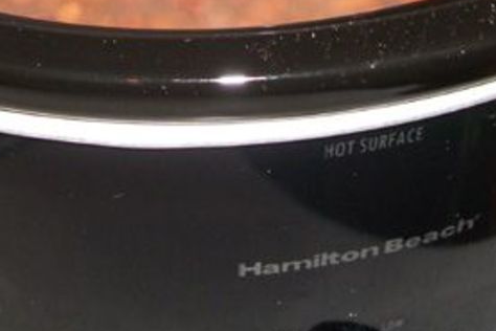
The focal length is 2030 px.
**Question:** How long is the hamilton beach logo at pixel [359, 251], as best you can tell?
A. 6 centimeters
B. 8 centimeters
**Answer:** B

